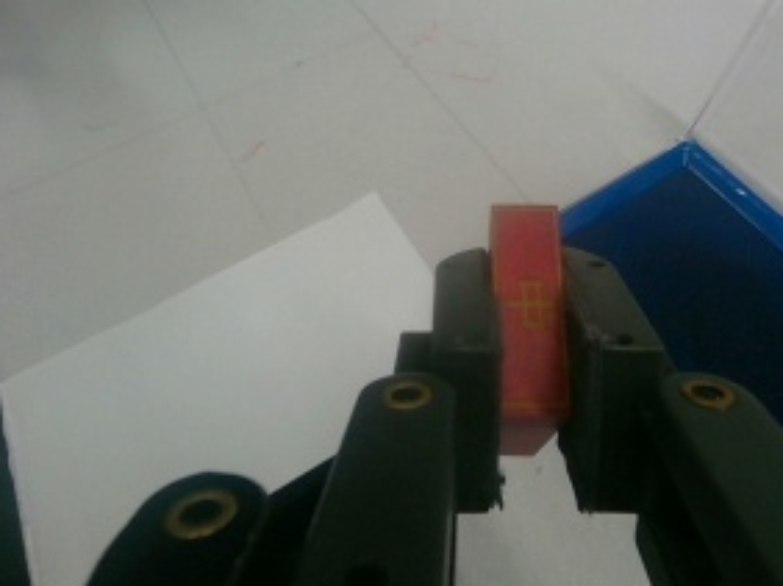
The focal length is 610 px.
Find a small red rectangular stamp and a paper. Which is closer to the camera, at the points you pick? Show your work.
Small red rectangular stamp: at (531, 323), depth ≈ 9.0 cm
Paper: at (240, 351), depth ≈ 21.0 cm
Comparison: 9.0 < 21.0
Closer to the camera: small red rectangular stamp
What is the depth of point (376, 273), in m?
0.223
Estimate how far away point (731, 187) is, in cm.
20.9
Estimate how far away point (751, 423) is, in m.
0.065
